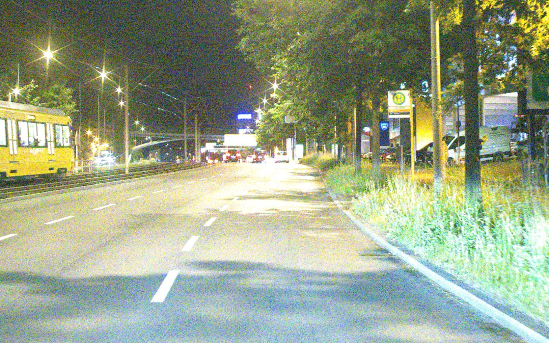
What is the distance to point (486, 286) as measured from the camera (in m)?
11.9

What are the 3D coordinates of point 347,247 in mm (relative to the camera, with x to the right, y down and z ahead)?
(1207, 1247, 18730)

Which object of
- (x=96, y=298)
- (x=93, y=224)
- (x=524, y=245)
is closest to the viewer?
(x=96, y=298)

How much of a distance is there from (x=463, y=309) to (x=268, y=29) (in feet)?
93.5

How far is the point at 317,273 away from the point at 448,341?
5159 millimetres

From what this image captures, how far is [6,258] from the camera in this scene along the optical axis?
15914mm

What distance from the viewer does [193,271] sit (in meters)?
14.7

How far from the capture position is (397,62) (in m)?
41.2

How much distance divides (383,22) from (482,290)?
2825 centimetres

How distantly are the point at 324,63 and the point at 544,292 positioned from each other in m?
32.4

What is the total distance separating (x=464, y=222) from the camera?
17.7m

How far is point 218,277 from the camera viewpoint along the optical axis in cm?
1390

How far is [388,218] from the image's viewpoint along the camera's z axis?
71.1 feet

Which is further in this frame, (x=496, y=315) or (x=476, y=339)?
(x=496, y=315)

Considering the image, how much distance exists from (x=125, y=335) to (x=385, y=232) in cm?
1119

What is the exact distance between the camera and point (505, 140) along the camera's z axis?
74199 mm

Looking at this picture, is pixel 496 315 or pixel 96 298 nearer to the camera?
pixel 496 315

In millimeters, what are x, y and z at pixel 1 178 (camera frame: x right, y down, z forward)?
(-11372, 284, 47171)

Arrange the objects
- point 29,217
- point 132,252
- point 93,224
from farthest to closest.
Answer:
point 29,217 → point 93,224 → point 132,252

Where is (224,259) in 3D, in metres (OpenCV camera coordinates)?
(-0.72, 1.26, 16.36)

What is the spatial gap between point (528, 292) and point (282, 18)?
28.5 meters

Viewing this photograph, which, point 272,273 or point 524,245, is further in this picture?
point 272,273

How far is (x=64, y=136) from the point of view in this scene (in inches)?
2263
